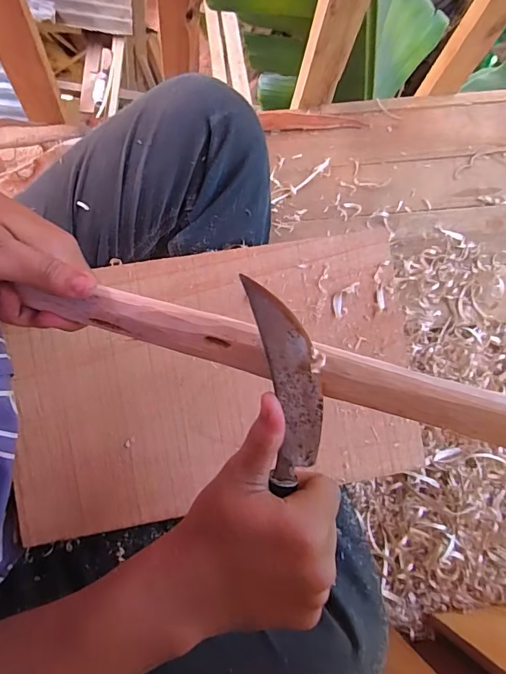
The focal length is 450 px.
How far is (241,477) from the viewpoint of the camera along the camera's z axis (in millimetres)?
241

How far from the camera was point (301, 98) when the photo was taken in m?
0.684

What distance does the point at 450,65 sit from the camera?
68.3cm

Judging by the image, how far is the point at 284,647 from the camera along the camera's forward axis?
1.039ft

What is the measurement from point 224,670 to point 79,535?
141 millimetres

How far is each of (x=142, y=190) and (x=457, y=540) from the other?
516 millimetres

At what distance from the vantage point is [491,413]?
0.213 metres

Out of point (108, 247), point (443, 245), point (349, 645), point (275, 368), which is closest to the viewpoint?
point (275, 368)

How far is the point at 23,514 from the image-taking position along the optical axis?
328 mm

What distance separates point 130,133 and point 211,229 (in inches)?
3.93

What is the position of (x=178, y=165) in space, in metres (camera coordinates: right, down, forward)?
(-0.059, -0.133, 0.345)

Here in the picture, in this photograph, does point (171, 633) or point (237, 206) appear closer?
point (171, 633)

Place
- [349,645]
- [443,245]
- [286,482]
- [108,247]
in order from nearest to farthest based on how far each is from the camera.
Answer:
1. [286,482]
2. [349,645]
3. [108,247]
4. [443,245]

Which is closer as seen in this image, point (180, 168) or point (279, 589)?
point (279, 589)

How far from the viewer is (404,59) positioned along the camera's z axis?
4.039 feet

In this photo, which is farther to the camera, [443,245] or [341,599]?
[443,245]

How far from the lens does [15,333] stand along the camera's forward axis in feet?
1.075

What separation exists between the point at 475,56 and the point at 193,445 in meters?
0.680

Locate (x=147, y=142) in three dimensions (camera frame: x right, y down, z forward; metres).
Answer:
(-0.083, -0.153, 0.346)

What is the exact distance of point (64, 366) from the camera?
1.099ft

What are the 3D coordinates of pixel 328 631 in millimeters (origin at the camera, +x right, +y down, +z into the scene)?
(51, 203, 319)

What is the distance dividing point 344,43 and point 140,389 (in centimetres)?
53.7

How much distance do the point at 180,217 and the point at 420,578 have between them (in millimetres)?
484
